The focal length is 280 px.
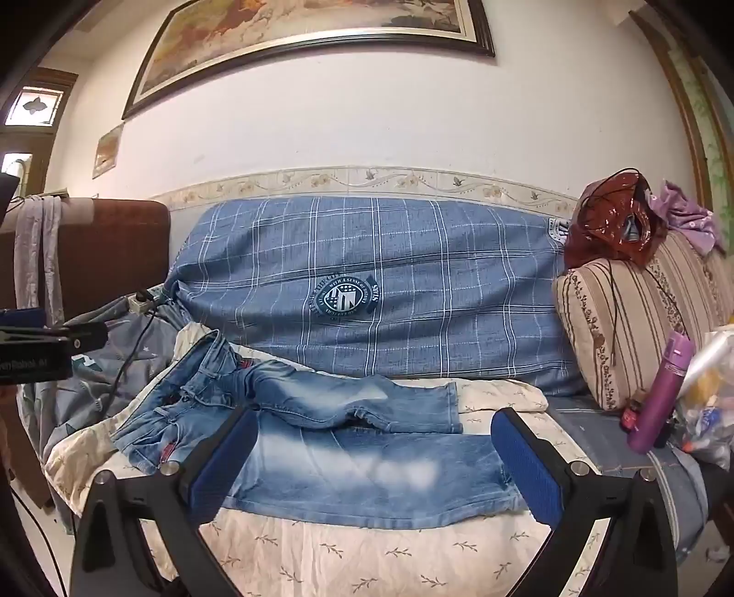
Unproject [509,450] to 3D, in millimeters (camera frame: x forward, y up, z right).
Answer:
(91, -48, 52)

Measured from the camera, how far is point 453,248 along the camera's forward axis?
2.072 ft

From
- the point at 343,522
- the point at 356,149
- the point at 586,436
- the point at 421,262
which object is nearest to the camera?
the point at 343,522

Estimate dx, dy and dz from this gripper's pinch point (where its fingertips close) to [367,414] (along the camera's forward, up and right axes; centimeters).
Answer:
(30.7, -10.8, -0.9)

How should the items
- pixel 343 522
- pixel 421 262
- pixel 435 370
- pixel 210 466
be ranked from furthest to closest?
1. pixel 421 262
2. pixel 435 370
3. pixel 343 522
4. pixel 210 466

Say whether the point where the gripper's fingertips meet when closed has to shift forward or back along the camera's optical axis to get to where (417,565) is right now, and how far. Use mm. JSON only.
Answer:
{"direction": "forward", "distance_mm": 85}

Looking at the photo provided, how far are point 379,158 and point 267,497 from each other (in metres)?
0.974

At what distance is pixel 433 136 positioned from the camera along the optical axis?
0.801 metres

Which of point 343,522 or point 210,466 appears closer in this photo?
point 210,466

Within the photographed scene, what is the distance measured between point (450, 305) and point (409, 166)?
54.7 centimetres

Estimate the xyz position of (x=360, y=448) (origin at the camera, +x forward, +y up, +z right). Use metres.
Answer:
(0.376, -0.177, -0.017)

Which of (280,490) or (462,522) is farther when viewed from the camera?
(280,490)

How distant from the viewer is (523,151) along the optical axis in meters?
0.765

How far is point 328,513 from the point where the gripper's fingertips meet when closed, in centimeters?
23.1

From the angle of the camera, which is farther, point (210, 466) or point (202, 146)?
point (202, 146)

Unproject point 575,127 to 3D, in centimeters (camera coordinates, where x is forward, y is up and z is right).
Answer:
(68.6, 77.9, 80.6)

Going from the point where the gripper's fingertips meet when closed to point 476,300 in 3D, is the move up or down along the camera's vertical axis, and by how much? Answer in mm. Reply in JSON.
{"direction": "up", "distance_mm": 89}

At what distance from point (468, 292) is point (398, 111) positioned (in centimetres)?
71.3

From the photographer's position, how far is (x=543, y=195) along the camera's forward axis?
80.0cm

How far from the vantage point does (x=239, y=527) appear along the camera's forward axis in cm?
24.4

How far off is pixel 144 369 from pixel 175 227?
87.2 centimetres

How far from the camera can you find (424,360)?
594mm

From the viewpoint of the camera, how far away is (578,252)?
535 mm

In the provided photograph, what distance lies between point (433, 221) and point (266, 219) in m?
0.443

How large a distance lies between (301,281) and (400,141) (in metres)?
0.606

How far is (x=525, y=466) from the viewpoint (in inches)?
3.04

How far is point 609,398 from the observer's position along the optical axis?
0.403 m
